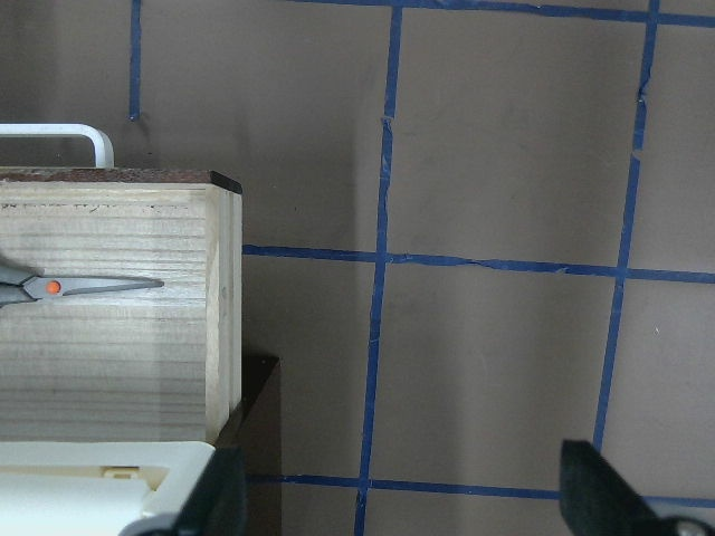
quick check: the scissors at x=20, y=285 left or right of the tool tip left
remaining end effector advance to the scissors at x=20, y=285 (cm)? 23.8
